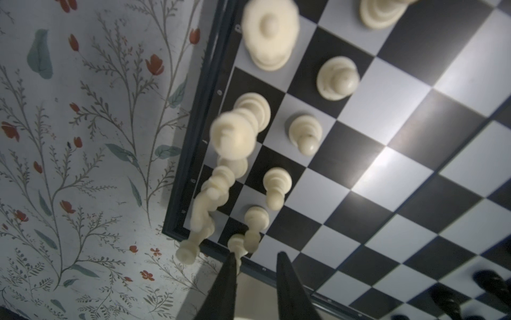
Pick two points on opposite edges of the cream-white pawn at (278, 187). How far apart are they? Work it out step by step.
Real size ~ 2.2 cm
Endpoints: (275, 167), (281, 207)
Apparent size = sqrt((281 - 275)**2 + (207 - 167)**2) = 40 px
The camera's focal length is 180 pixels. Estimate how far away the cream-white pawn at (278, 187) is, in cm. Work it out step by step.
Distance from the camera = focal length * real size / apparent size = 180 * 2.2 / 40 = 9.9 cm
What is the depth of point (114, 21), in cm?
10.5
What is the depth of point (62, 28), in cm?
11.2
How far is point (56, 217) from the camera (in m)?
0.189
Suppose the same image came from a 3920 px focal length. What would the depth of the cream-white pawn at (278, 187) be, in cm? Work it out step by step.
Distance from the camera = focal length * real size / apparent size = 3920 * 2.2 / 40 = 215.6 cm
